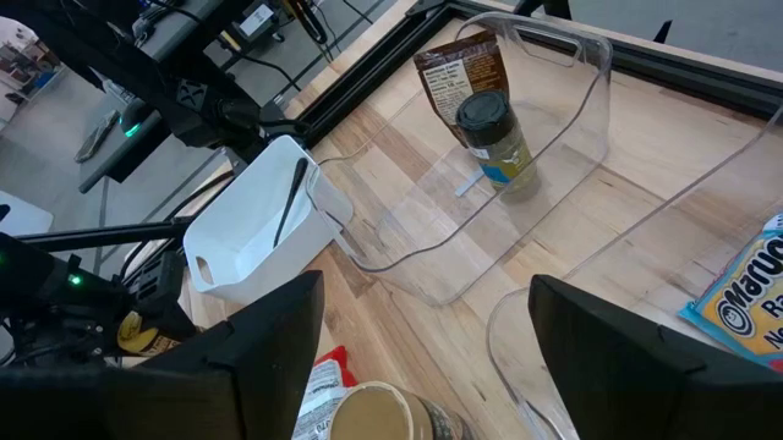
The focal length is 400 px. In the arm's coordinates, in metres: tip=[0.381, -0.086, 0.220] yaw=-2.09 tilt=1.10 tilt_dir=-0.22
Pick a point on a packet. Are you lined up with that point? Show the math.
Packet: pixel (735, 312)
Where the gripper would land if lowered vertically: (578, 430)
Offset right in the image ≈ 0.105 m
Offset up in the image ≈ 0.045 m
Image right, in the arm's axes = (cos(yaw), sin(yaw)) = (cos(-2.09), sin(-2.09)) = (-0.496, -0.868)
Image up, in the arm's axes = (-sin(yaw), cos(yaw)) = (0.868, -0.496)
Move = offset right · image right + offset up · image up = 0.105 · (-0.496, -0.868) + 0.045 · (0.868, -0.496) = (-0.013, -0.113) m
New position = tip + move = (0.381, -0.086) + (-0.013, -0.113) = (0.368, -0.199) m
Distance to move = √((-0.013)² + (-0.113)²) = 0.114 m
Lined up (within 0.02 m)? 0.114 ≥ 0.02, so no
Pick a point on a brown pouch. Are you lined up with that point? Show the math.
Brown pouch: pixel (460, 67)
Where the gripper would land if lowered vertically: (578, 430)
Offset right in the image ≈ -0.006 m
Offset up in the image ≈ 0.283 m
Image right, in the arm's axes = (cos(yaw), sin(yaw)) = (cos(-2.09), sin(-2.09)) = (-0.496, -0.868)
Image up, in the arm's axes = (-sin(yaw), cos(yaw)) = (0.868, -0.496)
Move = offset right · image right + offset up · image up = -0.006 · (-0.496, -0.868) + 0.283 · (0.868, -0.496) = (0.249, -0.135) m
New position = tip + move = (0.381, -0.086) + (0.249, -0.135) = (0.630, -0.221) m
Distance to move = √(0.249² + (-0.135)²) = 0.283 m
Lined up (within 0.02 m)? 0.283 ≥ 0.02, so no
